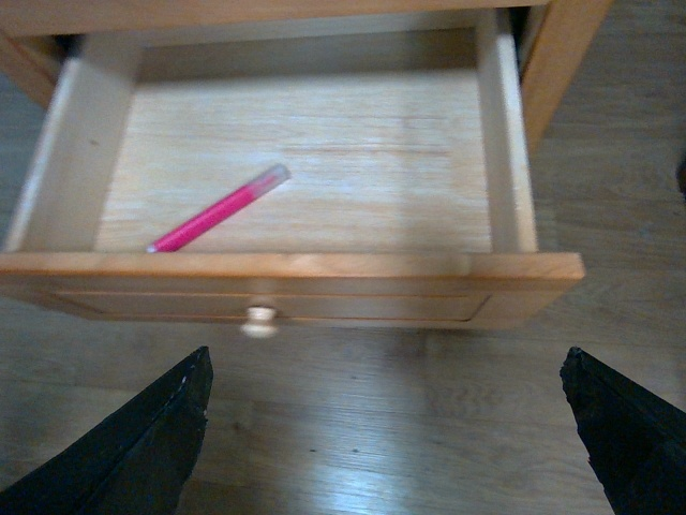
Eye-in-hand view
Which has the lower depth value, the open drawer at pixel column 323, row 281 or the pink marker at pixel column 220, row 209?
The open drawer
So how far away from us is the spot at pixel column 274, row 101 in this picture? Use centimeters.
40.7 cm
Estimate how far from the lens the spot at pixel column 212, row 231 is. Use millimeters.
366 mm
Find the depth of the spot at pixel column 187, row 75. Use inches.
16.9 in
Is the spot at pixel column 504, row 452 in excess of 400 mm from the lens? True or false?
True
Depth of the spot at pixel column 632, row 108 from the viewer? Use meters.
0.701 m
